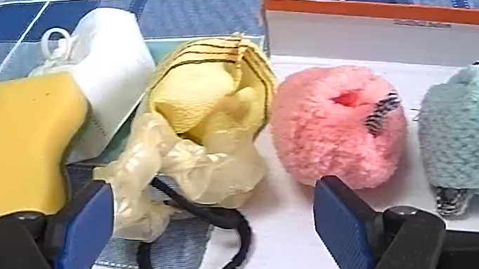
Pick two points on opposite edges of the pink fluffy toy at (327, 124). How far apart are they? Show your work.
Actual size ≈ 7.2 cm
Endpoints: (269, 119), (407, 133)
Size in the image = √((407 − 269)² + (133 − 119)²) = 139 px
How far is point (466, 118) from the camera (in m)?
0.23
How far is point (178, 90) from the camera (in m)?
0.29
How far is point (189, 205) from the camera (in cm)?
25.1
